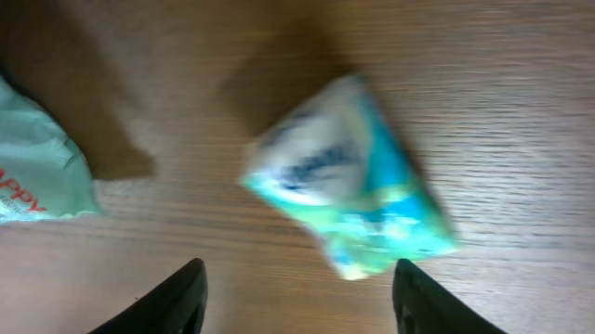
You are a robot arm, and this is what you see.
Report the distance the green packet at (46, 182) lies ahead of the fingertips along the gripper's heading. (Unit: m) 0.053
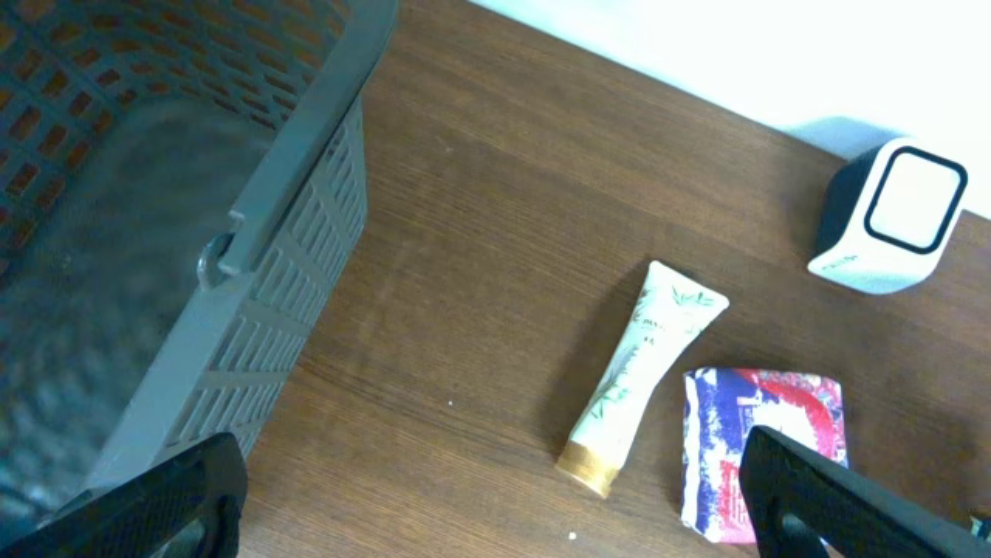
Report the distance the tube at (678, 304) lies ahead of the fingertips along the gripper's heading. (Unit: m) 0.330
